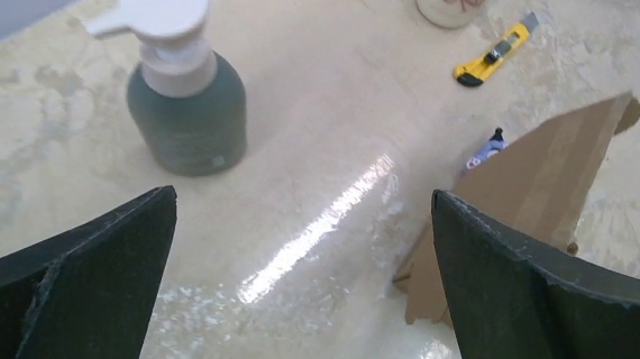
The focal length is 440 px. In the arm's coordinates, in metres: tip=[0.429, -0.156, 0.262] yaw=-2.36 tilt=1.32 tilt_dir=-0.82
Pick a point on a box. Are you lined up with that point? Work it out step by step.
Box: at (532, 186)
Going straight down, the gripper lands at: (277, 290)
Error right in the picture ~ 0.146 m
Error up in the picture ~ 0.042 m
Picture right, in the arm's axes = (cos(yaw), sin(yaw)) = (cos(-2.36), sin(-2.36)) = (-0.710, -0.704)
Picture up, in the arm's axes = (-sin(yaw), cos(yaw)) = (0.704, -0.710)
Move = error right * picture right + error up * picture up = 0.146 * (-0.710, -0.704) + 0.042 * (0.704, -0.710) = (-0.074, -0.133) m
New position = tip + move = (0.429, -0.156) + (-0.074, -0.133) = (0.355, -0.289) m
Distance to move = sqrt((-0.074)**2 + (-0.133)**2) = 0.152 m
Lined up (within 0.02 m)? 0.152 >= 0.02, so no
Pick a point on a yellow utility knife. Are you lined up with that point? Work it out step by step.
Yellow utility knife: at (474, 72)
Going straight down, the gripper lands at: (277, 290)
Error right in the picture ~ 0.212 m
Error up in the picture ~ 0.238 m
Picture right, in the arm's axes = (cos(yaw), sin(yaw)) = (cos(-2.36), sin(-2.36)) = (-0.710, -0.704)
Picture up, in the arm's axes = (-sin(yaw), cos(yaw)) = (0.704, -0.710)
Move = error right * picture right + error up * picture up = 0.212 * (-0.710, -0.704) + 0.238 * (0.704, -0.710) = (0.017, -0.318) m
New position = tip + move = (0.429, -0.156) + (0.017, -0.318) = (0.446, -0.474) m
Distance to move = sqrt(0.017**2 + (-0.318)**2) = 0.318 m
Lined up (within 0.02 m)? 0.318 >= 0.02, so no
